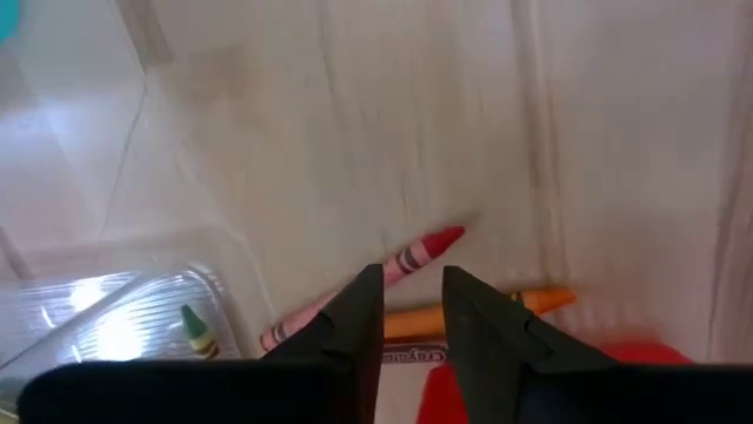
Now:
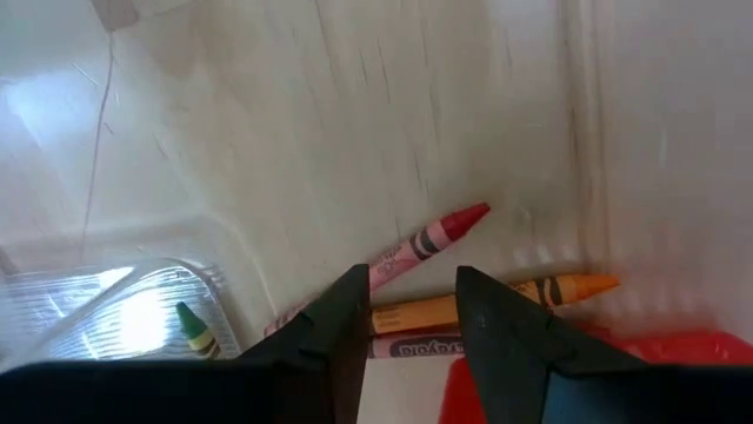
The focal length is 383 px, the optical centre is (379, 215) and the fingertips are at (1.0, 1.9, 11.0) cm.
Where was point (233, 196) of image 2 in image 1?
[242, 210]
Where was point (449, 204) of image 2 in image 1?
[430, 226]
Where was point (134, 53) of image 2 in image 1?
[165, 88]
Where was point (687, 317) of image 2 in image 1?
[633, 331]
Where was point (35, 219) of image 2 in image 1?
[56, 229]
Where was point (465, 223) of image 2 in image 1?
[443, 242]
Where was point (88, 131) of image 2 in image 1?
[115, 150]
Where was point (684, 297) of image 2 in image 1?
[630, 312]
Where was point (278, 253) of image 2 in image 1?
[279, 263]
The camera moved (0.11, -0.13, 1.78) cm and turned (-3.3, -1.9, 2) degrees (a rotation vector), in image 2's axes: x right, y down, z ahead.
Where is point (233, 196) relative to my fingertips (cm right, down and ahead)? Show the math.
Same point in image 1: (242, 210)
Lens distortion: small
With the camera's turn undone = (242, 210) rotated by (3.3, 1.9, -2) degrees = (255, 193)
Disparity in x = 255 - 233 = 22 px
Pixels from centre = 255 - 379 = -124 px
Depth = (focal length * move right - pixels from centre * move ahead) / disparity = (383 * 0.11 - (-124) * 1.78) / 22 = (42.13 - (-220.72)) / 22 = 262.85 / 22 = 11.9 cm
Right of the camera = (x - centre x) * depth / focal length = (233 - 379) * 11.9 / 383 = -4.5 cm
Down from the camera = (y - centre y) * depth / focal length = (196 - 215) * 11.9 / 383 = -0.6 cm
Offset = (right, down, depth) - fingertips = (-4.5, -0.6, 11.9) - (1.0, 1.9, 11.0) = (-5.5, -2.5, 0.9) cm
If I closed now, would that point be between the fingertips? no
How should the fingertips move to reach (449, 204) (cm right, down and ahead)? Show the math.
Same point in image 1: (430, 226)
Lens distortion: small
With the camera's turn undone = (430, 226) rotated by (3.3, 1.9, -2) degrees = (443, 202)
Disparity in x = 443 - 449 = -6 px, too small to triangulate
Estimated depth ≈ 11.5 cm
Right of the camera = (x - centre x) * depth / focal length = (449 - 379) * 11.5 / 383 = 2.1 cm
Down from the camera = (y - centre y) * depth / focal length = (204 - 215) * 11.5 / 383 = -0.3 cm
Offset = (right, down, depth) - fingertips = (2.1, -0.3, 11.5) - (1.0, 1.9, 11.0) = (1.1, -2.2, 0.5) cm
If I closed now, would that point be between the fingertips? no
